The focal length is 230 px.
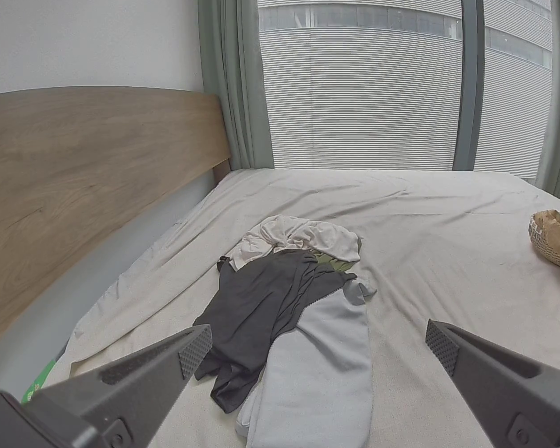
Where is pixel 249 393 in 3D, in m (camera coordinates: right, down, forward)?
(-0.048, 0.232, 0.278)

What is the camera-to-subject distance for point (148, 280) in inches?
21.03

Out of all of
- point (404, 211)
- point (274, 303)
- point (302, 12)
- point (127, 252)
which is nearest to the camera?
point (274, 303)

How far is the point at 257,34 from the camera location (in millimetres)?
1056

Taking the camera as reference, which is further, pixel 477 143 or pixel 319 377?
pixel 477 143

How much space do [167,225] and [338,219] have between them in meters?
0.64

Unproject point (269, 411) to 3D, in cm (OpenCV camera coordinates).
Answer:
(-2.0, 23.0, 24.0)

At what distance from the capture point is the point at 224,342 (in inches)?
13.31

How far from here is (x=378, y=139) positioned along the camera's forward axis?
135.7 centimetres

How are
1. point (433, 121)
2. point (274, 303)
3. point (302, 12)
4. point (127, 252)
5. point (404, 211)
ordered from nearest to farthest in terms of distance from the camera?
point (274, 303)
point (127, 252)
point (404, 211)
point (302, 12)
point (433, 121)

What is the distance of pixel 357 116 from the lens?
1316mm

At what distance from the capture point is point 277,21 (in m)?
1.13

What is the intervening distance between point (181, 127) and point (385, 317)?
3.234 feet

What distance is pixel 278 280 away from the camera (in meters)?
0.46

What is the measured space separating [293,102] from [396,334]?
138.2 centimetres

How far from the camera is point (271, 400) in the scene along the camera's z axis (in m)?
0.26

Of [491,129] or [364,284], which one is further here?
[491,129]

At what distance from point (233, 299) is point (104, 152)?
20.62 inches

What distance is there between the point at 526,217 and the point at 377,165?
96.2 centimetres

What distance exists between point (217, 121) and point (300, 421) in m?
1.35

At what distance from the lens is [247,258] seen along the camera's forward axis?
20.73 inches

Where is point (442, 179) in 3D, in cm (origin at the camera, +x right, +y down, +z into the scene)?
(90.1, -24.7, 107.8)

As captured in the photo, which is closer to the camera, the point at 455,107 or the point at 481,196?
the point at 481,196
